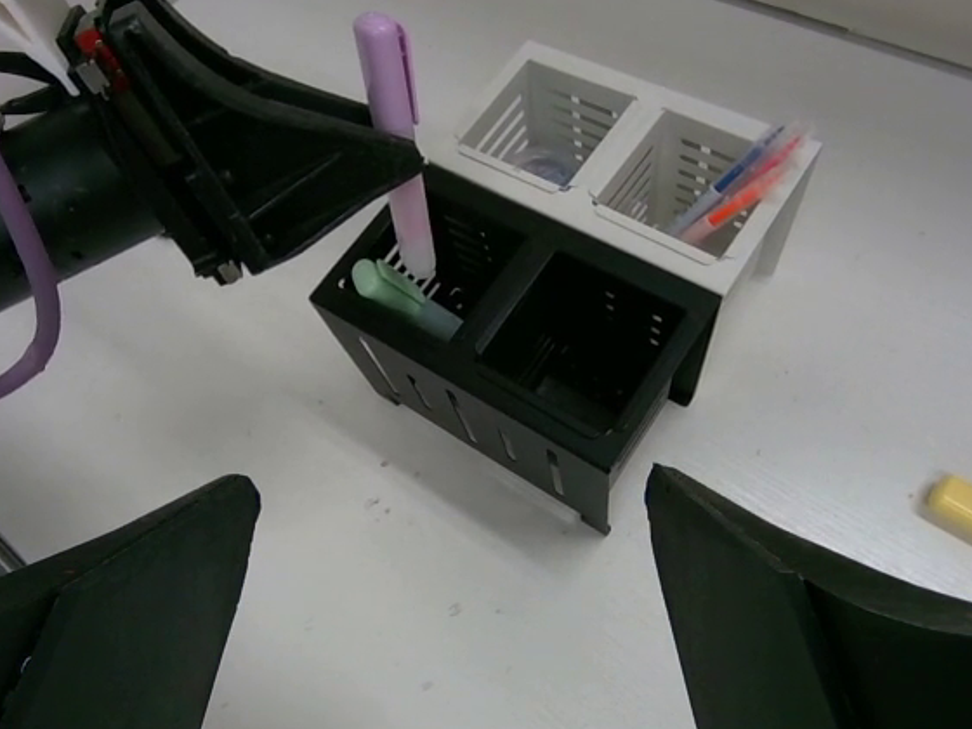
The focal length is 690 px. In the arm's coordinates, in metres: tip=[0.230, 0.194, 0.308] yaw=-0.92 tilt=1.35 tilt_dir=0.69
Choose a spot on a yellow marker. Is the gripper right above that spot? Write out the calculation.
Yellow marker: pixel (969, 509)
Going straight down, the gripper lands at: (550, 651)
Gap right in the picture ≈ 0.237 m
Gap up in the picture ≈ 0.064 m
Picture right, in the arm's axes = (cos(yaw), sin(yaw)) = (cos(-0.92), sin(-0.92)) = (0.606, -0.796)
Picture up, in the arm's axes = (-sin(yaw), cos(yaw)) = (0.796, 0.606)
Move = gap right × picture right + gap up × picture up = 0.237 × (0.606, -0.796) + 0.064 × (0.796, 0.606) = (0.195, -0.150) m
New position = tip + move = (0.230, 0.194) + (0.195, -0.150) = (0.425, 0.044) m
Length of the move = √(0.195² + (-0.150)²) = 0.246 m
Lined up (within 0.02 m)? 0.246 ≥ 0.02, so no
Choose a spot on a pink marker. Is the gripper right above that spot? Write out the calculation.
Pink marker: pixel (379, 35)
Going straight down, the gripper lands at: (550, 651)
Gap right in the picture ≈ -0.033 m
Gap up in the picture ≈ 0.191 m
Picture right, in the arm's axes = (cos(yaw), sin(yaw)) = (cos(-0.92), sin(-0.92)) = (0.606, -0.796)
Picture up, in the arm's axes = (-sin(yaw), cos(yaw)) = (0.796, 0.606)
Move = gap right × picture right + gap up × picture up = -0.033 × (0.606, -0.796) + 0.191 × (0.796, 0.606) = (0.132, 0.142) m
New position = tip + move = (0.230, 0.194) + (0.132, 0.142) = (0.362, 0.336) m
Length of the move = √(0.132² + 0.142²) = 0.194 m
Lined up (within 0.02 m)? 0.194 ≥ 0.02, so no
